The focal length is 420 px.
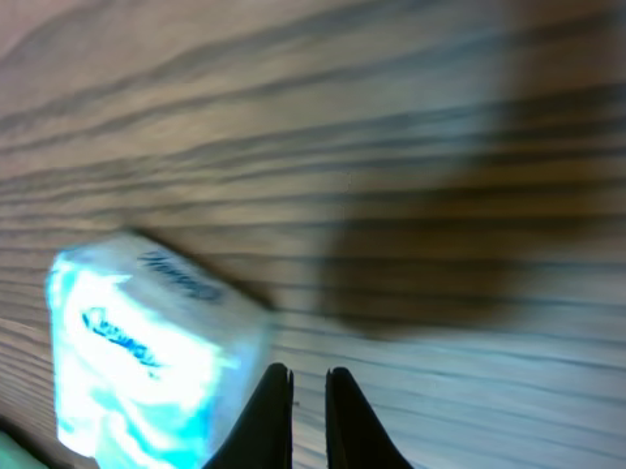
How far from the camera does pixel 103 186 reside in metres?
0.124

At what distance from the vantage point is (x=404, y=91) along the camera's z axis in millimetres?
80

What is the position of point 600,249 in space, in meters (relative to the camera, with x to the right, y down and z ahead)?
(0.053, 0.003, 0.076)

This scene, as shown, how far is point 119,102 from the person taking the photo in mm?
109

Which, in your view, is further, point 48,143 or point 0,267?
point 0,267

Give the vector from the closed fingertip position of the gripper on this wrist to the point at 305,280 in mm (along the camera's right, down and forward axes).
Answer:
(-3, -23, 12)

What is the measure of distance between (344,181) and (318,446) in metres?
0.085

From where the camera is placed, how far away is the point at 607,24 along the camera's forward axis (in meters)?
0.064

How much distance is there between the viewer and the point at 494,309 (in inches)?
3.51

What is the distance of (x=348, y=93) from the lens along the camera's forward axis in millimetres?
84

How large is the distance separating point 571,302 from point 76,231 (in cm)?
13.9

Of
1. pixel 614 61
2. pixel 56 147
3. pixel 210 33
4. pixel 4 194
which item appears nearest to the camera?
pixel 614 61

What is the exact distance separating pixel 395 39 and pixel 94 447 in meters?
0.155

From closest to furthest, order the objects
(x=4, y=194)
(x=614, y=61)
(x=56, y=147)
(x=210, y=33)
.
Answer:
(x=614, y=61) → (x=210, y=33) → (x=56, y=147) → (x=4, y=194)

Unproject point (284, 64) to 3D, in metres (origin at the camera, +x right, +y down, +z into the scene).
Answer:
(-0.006, -0.035, 0.087)

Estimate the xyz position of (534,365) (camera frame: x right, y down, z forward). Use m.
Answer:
(0.048, 0.028, 0.090)

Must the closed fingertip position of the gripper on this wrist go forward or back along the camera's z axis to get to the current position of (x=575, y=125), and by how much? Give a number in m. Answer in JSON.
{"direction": "back", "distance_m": 0.024}

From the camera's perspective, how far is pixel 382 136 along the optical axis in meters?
0.085

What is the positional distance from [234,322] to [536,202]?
0.252 ft

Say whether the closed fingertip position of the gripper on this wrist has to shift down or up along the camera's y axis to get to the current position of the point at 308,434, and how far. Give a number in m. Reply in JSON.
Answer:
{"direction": "down", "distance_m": 0.027}

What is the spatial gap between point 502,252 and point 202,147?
72mm

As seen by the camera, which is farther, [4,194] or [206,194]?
[4,194]

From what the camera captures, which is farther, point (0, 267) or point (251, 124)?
point (0, 267)

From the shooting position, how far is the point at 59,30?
0.108 m

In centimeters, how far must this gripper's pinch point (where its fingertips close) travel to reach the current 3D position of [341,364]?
1.9

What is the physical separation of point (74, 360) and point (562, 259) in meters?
0.139

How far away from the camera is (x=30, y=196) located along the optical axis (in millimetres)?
140
